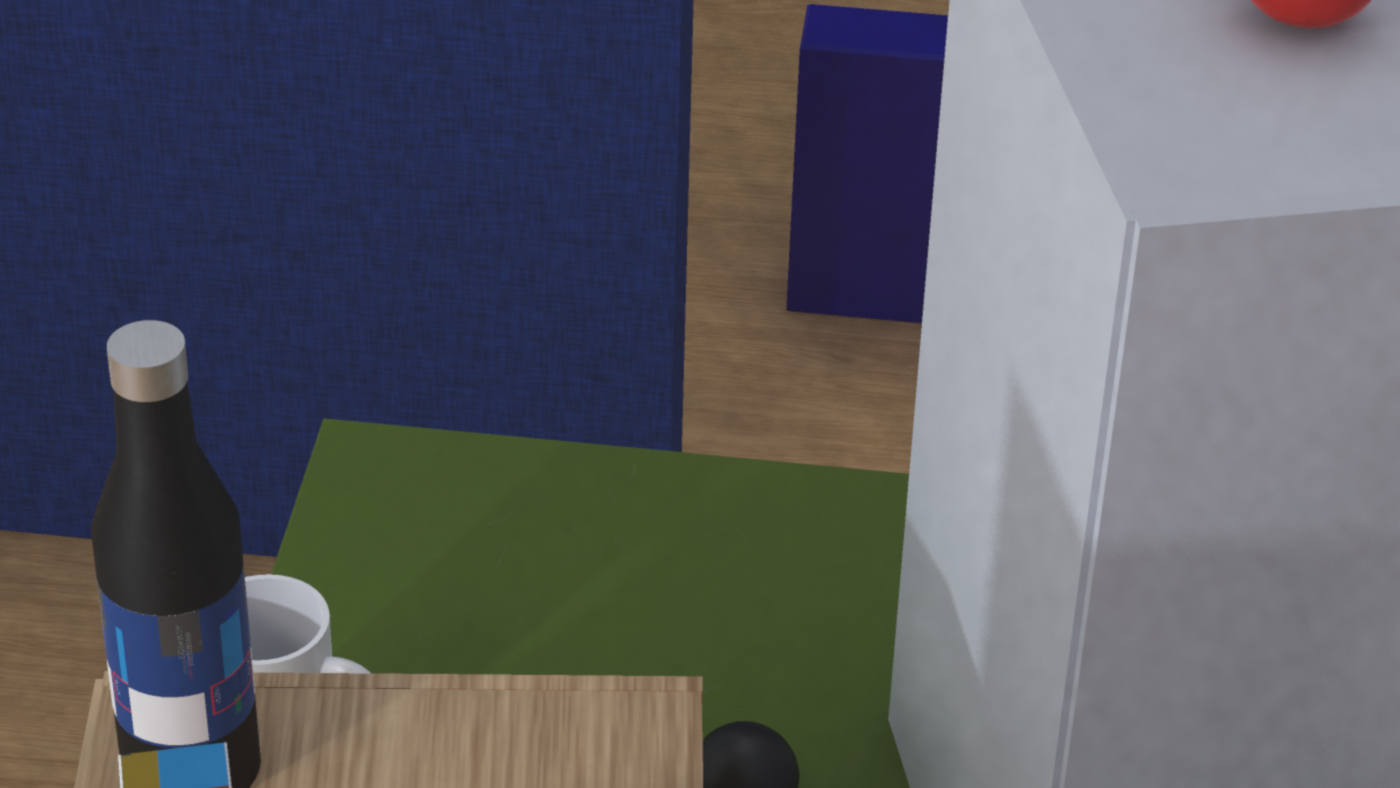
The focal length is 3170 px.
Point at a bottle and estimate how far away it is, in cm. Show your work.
Location: (171, 567)
Edge pixels: (95, 563), (241, 549)
Size in the image = √((241 - 95)² + (563 - 549)²) = 147 px
Real size ≈ 5.8 cm
Distance from the camera = focal length · real size / size in the image = 3170 · 5.8 / 147 = 125.1 cm
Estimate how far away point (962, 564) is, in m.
1.493
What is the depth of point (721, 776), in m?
1.597
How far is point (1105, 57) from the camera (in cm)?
126.6
